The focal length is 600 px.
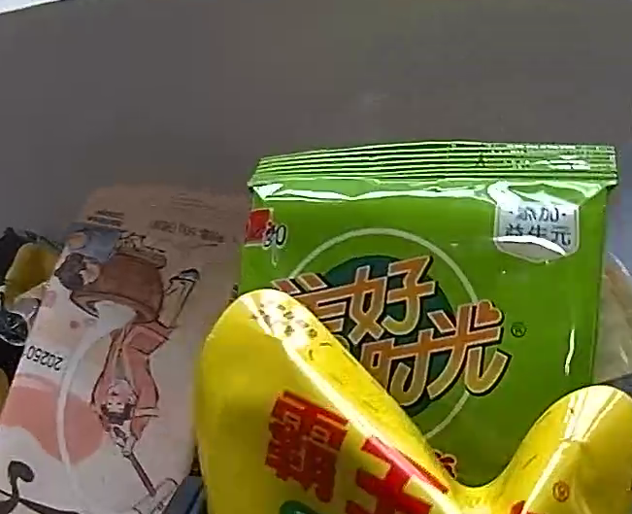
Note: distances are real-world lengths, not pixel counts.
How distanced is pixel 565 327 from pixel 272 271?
0.056 meters

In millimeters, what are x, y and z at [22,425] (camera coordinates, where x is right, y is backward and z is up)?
(-79, -140, -42)

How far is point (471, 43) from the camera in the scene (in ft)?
0.504

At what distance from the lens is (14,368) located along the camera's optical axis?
0.177 m

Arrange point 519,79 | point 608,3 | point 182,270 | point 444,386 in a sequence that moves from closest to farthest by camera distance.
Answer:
1. point 444,386
2. point 608,3
3. point 519,79
4. point 182,270

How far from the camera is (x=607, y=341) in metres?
0.170

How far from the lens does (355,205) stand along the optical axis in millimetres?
110

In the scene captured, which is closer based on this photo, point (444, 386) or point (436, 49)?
point (444, 386)

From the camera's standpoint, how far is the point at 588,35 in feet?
0.466

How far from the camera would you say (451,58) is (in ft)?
0.518

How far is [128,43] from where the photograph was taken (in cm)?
17.8

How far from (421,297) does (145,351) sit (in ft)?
0.291

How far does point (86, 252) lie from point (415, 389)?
0.391 ft

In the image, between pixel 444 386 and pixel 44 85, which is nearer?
pixel 444 386

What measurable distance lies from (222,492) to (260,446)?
1.2 cm

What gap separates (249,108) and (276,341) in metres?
0.117

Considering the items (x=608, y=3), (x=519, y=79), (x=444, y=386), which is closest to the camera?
(x=444, y=386)

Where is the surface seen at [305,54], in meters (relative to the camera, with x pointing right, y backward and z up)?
(-0.004, -0.168, 0.059)

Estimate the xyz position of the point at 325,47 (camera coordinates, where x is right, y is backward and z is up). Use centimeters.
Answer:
(0.2, -16.5, 6.1)

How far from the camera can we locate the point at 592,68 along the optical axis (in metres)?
0.148

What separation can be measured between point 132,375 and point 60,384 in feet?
0.068

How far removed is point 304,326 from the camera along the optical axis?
0.290 ft

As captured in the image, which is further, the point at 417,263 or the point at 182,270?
the point at 182,270
